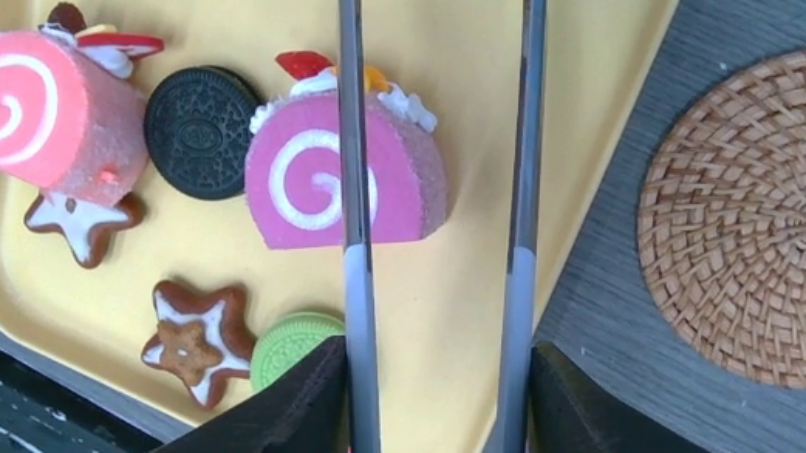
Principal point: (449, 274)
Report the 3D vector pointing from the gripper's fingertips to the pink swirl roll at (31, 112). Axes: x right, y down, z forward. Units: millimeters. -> (-129, -70, 61)
